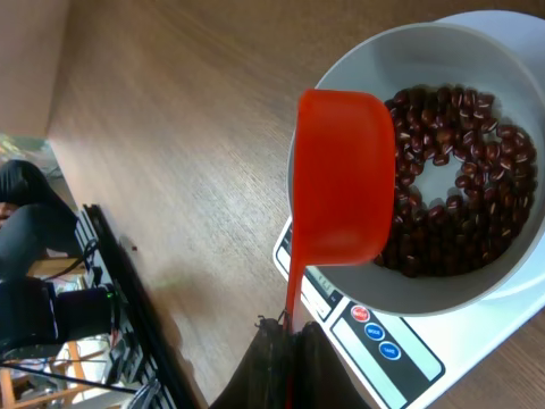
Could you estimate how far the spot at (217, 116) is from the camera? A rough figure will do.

about 0.39 m

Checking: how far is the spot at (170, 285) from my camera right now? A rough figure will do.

about 0.46 m

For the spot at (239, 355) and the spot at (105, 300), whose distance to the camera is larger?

the spot at (105, 300)

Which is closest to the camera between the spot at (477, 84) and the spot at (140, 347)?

the spot at (477, 84)

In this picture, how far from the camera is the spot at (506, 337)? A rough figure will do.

about 0.18 m

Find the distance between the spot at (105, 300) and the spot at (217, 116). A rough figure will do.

about 0.29 m

